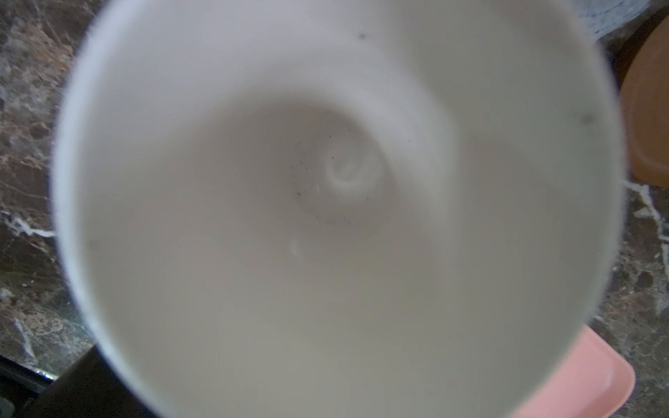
1. How much distance separates the camera from the spot at pixel 64,362?
The depth of the spot at pixel 64,362 is 18.4 cm.
2. what is distance of the spot at pixel 99,381 to the camera
In this image, the depth of the spot at pixel 99,381 is roughly 9.8 cm.
3. Depth estimate for the spot at pixel 595,345, please.
Measured from the camera, the spot at pixel 595,345 is 19.8 cm away.
4. Find the depth of the spot at pixel 58,32.
The range from the camera to the spot at pixel 58,32 is 13.0 cm.
5. Which object has the greater depth, the spot at pixel 566,386 or the spot at pixel 608,29?
For the spot at pixel 566,386 versus the spot at pixel 608,29, the deeper object is the spot at pixel 566,386.
